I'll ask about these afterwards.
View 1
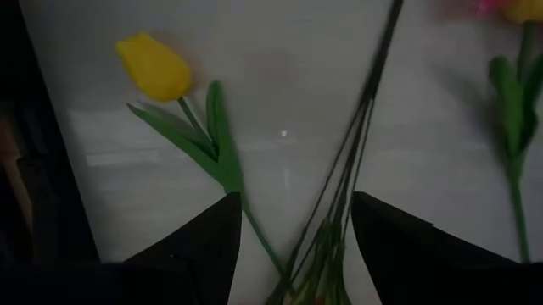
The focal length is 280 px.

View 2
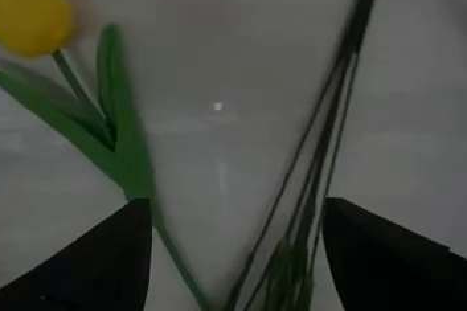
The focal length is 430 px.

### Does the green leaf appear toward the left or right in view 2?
left

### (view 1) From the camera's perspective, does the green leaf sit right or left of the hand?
left

